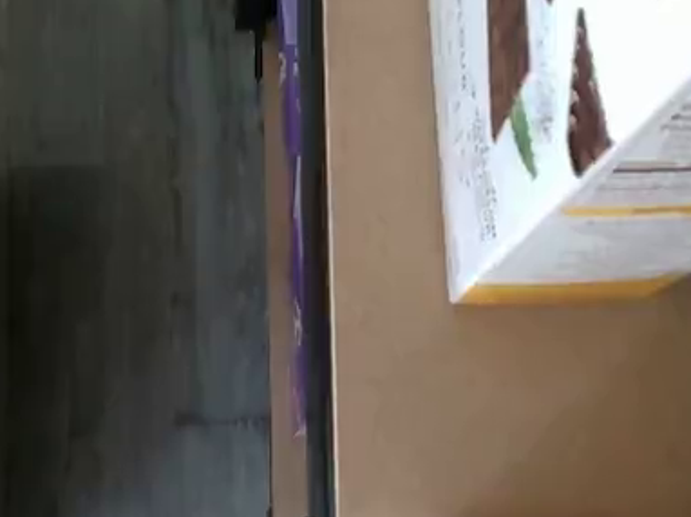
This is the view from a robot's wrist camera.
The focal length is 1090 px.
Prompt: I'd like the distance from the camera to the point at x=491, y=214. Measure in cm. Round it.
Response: 22

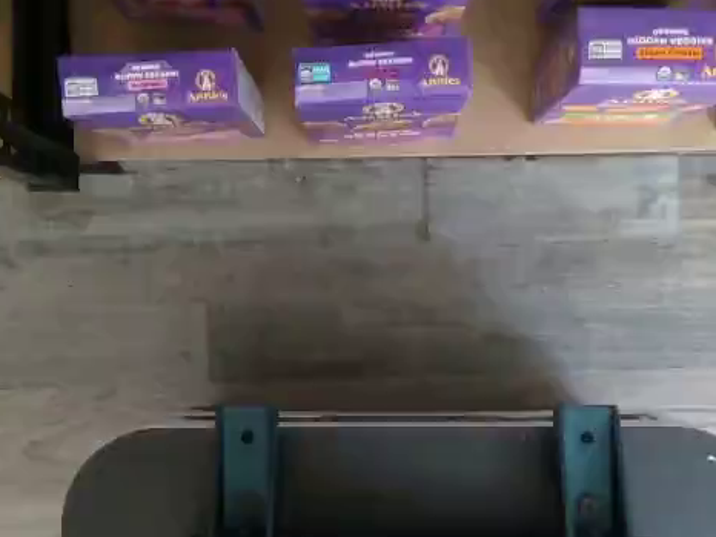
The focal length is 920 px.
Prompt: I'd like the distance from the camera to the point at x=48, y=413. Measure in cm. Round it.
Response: 102

